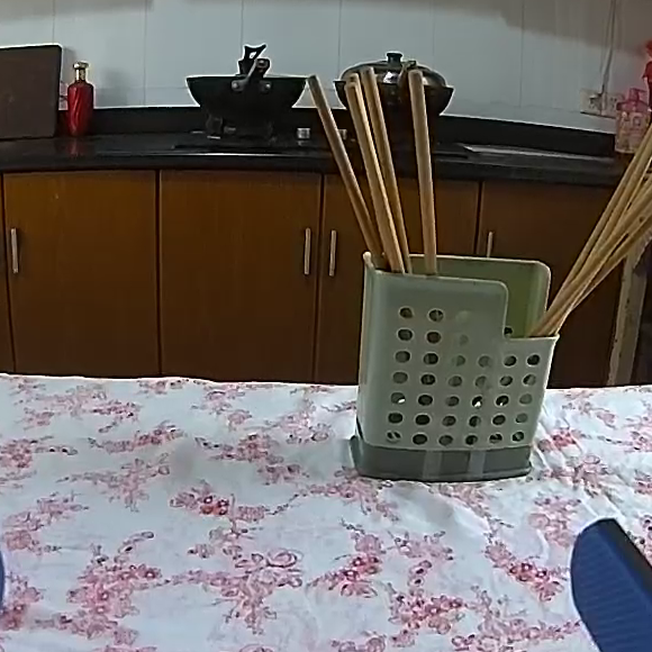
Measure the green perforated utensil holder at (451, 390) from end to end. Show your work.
True size ≈ 15.0 cm
Endpoints: (447, 480), (463, 258)
Apparent size = sqrt((463 - 447)^2 + (480 - 258)^2) = 223 px
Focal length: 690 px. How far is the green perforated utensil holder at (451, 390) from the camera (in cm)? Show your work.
Distance from the camera = focal length * true size / apparent size = 690 * 15.0 / 223 = 46.4 cm
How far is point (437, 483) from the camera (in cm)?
44.5
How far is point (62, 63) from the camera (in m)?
1.899
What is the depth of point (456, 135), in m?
2.008
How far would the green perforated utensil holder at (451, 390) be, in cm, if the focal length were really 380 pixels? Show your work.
Distance from the camera = focal length * true size / apparent size = 380 * 15.0 / 223 = 25.6 cm
